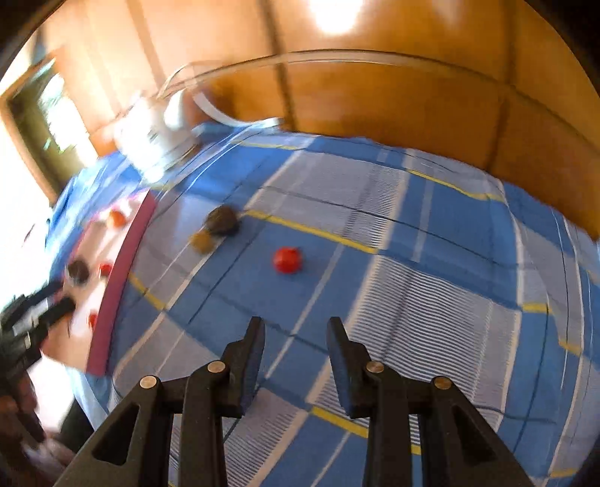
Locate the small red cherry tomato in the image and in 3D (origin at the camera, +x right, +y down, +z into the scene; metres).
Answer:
(287, 259), at (-0.007, -0.001, 0.211)

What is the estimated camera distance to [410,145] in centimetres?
32.8

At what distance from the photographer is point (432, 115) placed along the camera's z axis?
26.3cm

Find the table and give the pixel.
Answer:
[431, 262]

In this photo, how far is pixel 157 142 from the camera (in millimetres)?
343

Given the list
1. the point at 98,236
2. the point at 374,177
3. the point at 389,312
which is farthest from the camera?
the point at 98,236

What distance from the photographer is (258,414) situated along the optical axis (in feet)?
0.493

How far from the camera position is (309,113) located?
373mm

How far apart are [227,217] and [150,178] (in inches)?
12.12

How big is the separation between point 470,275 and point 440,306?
55 mm

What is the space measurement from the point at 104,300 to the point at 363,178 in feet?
1.190

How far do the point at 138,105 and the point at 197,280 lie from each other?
40.1 cm

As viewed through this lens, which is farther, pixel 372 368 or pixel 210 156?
pixel 210 156

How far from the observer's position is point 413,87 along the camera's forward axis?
0.796 ft

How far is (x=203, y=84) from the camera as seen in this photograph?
1.280 ft

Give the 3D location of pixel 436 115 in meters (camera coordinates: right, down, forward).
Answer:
(0.222, -0.231, 0.258)

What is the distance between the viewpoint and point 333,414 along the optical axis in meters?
0.143

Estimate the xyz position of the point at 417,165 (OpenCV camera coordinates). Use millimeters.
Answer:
(180, -142, 286)

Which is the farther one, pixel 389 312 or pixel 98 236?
pixel 98 236
